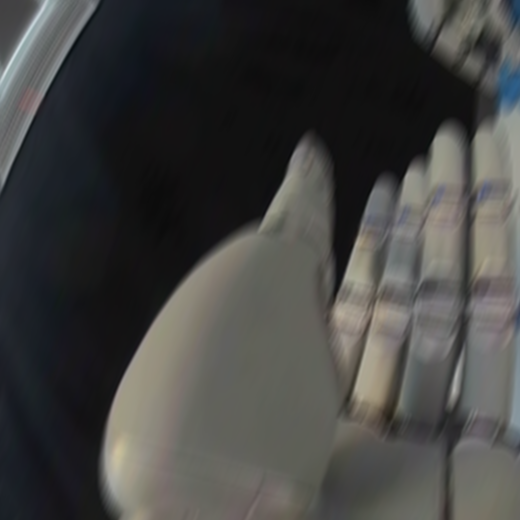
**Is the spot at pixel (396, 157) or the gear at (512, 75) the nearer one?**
the gear at (512, 75)

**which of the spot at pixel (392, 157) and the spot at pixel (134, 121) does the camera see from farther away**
the spot at pixel (134, 121)

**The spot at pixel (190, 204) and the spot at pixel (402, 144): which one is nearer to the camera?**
the spot at pixel (402, 144)

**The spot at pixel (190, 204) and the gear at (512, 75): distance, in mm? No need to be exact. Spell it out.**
six hundred sixty-five millimetres

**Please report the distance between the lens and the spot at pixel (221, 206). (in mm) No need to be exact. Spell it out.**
six hundred sixty-nine millimetres

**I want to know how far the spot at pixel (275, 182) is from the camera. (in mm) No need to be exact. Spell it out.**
six hundred forty-eight millimetres

